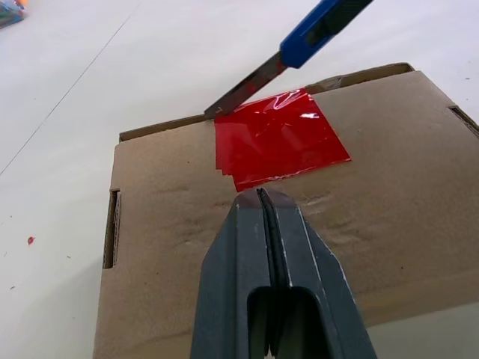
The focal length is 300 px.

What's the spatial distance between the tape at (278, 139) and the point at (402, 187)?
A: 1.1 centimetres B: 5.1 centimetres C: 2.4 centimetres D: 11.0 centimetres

B

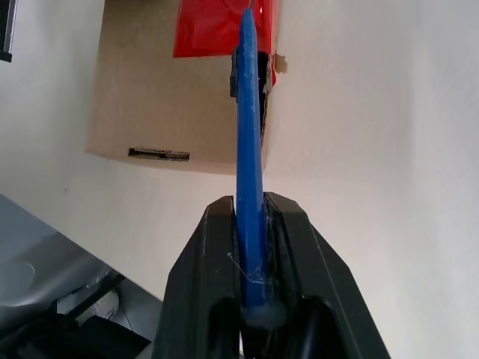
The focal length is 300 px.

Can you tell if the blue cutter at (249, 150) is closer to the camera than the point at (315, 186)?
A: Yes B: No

A

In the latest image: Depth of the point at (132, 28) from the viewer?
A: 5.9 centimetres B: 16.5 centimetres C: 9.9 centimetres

B

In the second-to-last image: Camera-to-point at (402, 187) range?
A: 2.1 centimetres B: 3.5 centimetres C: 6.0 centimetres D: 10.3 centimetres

D

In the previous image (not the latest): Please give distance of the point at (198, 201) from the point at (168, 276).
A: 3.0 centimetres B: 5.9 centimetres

A

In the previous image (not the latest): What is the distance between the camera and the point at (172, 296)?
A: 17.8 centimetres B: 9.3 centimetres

B

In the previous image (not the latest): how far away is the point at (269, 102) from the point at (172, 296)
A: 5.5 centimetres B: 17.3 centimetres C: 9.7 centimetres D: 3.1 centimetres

C

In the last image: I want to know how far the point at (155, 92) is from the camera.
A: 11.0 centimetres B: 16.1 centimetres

B

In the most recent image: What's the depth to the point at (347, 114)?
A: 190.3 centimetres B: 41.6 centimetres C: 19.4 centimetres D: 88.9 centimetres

C

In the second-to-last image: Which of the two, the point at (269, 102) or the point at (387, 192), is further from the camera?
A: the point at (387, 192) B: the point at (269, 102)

B

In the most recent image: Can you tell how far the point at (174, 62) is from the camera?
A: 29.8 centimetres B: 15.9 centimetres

B

